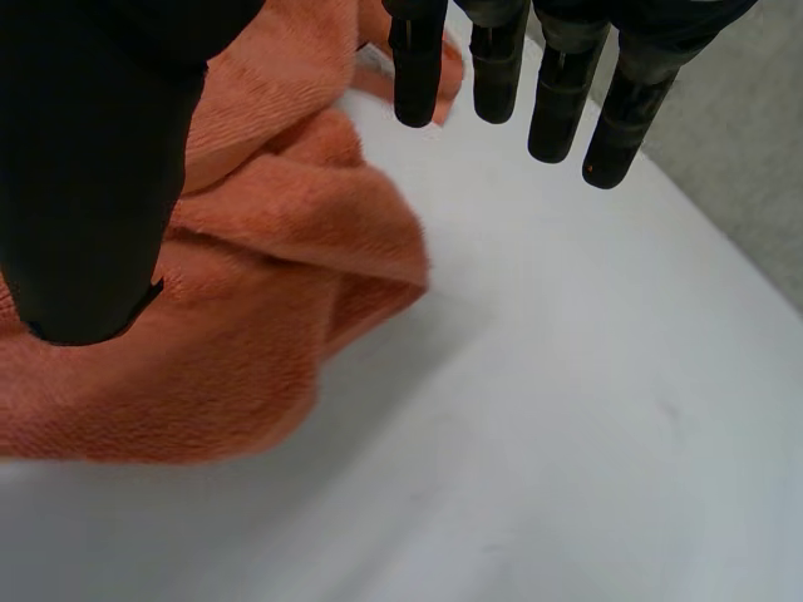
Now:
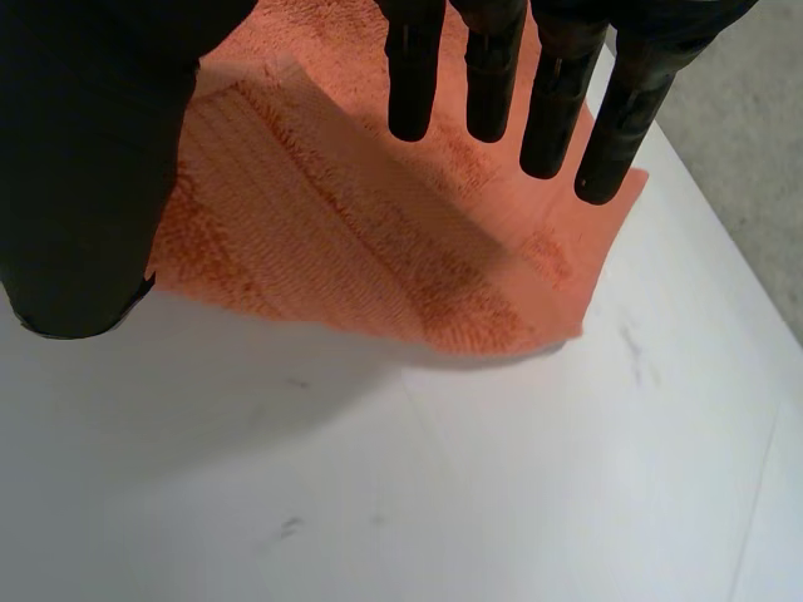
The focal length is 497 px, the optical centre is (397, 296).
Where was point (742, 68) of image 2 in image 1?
[709, 101]
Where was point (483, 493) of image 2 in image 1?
[606, 574]
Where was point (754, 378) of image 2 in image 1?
[773, 383]
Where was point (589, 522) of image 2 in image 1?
[673, 568]
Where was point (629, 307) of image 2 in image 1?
[663, 376]
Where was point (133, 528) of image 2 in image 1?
out of view
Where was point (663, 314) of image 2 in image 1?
[689, 366]
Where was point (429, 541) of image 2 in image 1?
out of view
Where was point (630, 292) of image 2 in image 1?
[661, 361]
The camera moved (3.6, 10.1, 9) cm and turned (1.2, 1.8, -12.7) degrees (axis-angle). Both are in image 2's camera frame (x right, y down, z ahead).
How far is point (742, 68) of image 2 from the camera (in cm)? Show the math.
In image 1: (709, 101)
Lens distortion: small
With the camera's turn undone = (709, 101) rotated by (-1.2, -1.8, 12.7) degrees = (719, 186)
Parallax in y = 186 - 68 = 118 px
Pixels from centre = 186 - 296 = -110 px
Depth = (focal length * move down - pixels from centre * move ahead) / parallax = (497 * 10.1 - (-110) * 9) / 118 = (5019.7 - (-990)) / 118 = 6009.7 / 118 = 50.9 cm
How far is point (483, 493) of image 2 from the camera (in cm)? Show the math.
In image 1: (606, 574)
Lens distortion: small
With the camera's turn undone = (606, 574) rotated by (-1.2, -1.8, 12.7) degrees = (523, 622)
Parallax in y = 622 - 493 = 129 px
Pixels from centre = 622 - 296 = 326 px
Depth = (focal length * move down - pixels from centre * move ahead) / parallax = (497 * 10.1 - 326 * 9) / 129 = (5019.7 - 2934) / 129 = 2085.7 / 129 = 16.2 cm
